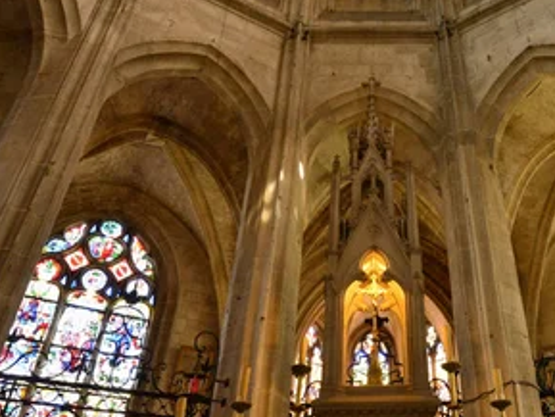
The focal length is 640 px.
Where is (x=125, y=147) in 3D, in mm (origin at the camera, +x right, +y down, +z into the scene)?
(-2860, -1216, 12940)

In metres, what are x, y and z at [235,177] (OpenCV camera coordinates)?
(-0.68, -0.54, 11.08)

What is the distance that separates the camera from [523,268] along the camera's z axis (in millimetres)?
12108

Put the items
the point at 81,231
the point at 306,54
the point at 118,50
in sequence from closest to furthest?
the point at 118,50
the point at 306,54
the point at 81,231

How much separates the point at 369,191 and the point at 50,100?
3.70m

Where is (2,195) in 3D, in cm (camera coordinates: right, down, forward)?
(-253, -15, 653)

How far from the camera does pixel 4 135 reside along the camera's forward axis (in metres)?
7.11

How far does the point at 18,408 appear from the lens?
35.7ft

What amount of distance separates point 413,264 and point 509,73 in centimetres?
499

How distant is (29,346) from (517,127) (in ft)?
29.5

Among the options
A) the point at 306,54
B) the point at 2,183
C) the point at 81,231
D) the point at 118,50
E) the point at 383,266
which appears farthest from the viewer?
the point at 81,231

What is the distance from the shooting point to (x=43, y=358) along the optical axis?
1170 centimetres

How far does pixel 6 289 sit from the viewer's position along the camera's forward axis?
609cm

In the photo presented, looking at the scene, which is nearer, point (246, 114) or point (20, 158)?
point (20, 158)

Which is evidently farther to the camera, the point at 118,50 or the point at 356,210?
the point at 118,50

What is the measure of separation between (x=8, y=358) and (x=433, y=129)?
7832mm

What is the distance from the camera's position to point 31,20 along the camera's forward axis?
26.3ft

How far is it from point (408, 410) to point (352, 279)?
123cm

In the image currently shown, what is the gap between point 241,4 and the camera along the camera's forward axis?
996cm

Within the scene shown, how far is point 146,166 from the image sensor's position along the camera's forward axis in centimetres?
1329

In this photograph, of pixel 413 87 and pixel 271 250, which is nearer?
pixel 271 250

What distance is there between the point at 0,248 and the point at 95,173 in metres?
7.14

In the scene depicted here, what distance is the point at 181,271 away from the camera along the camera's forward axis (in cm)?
1323
